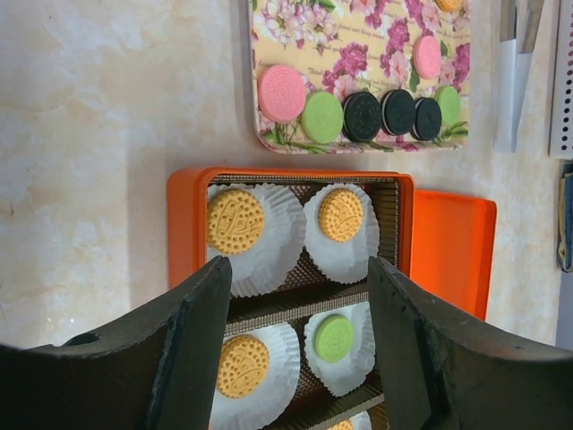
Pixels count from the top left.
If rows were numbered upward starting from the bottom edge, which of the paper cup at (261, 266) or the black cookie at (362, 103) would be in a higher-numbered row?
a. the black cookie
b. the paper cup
a
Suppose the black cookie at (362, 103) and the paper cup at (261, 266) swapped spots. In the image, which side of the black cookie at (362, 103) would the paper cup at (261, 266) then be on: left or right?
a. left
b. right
b
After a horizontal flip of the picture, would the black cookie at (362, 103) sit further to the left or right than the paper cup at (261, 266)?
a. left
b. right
a
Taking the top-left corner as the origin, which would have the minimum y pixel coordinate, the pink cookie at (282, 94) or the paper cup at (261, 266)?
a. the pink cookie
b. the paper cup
a
